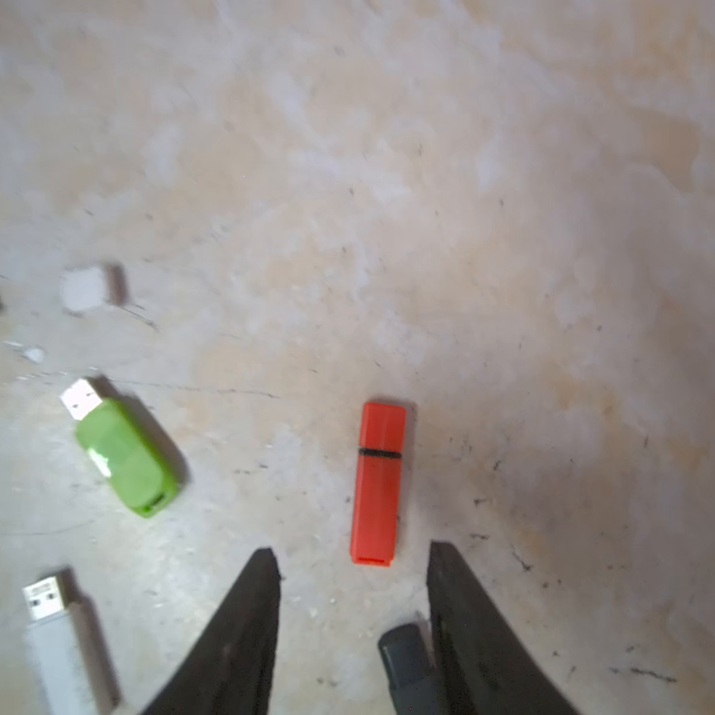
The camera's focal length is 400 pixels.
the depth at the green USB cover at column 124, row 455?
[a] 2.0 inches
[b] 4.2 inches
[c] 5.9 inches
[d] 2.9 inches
[c] 5.9 inches
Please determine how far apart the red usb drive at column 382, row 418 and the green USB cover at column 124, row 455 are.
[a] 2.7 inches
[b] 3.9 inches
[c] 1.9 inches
[b] 3.9 inches
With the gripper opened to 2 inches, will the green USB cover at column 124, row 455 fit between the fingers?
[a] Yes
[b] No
[a] Yes
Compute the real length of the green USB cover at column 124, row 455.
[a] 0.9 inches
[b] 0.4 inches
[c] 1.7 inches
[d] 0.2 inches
[c] 1.7 inches
